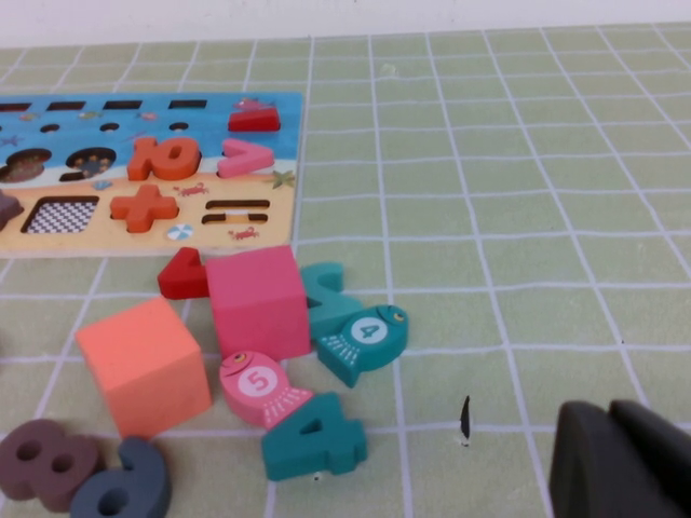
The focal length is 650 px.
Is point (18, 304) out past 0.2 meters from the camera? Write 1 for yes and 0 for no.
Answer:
1
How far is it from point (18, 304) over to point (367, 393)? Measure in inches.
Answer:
6.9 inches
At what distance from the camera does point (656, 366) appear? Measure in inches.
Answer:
11.1 inches
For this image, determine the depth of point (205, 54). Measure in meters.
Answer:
0.562 meters
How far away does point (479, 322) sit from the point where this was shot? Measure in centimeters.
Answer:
30.4 centimeters
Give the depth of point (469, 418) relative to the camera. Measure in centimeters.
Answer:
26.2 centimeters
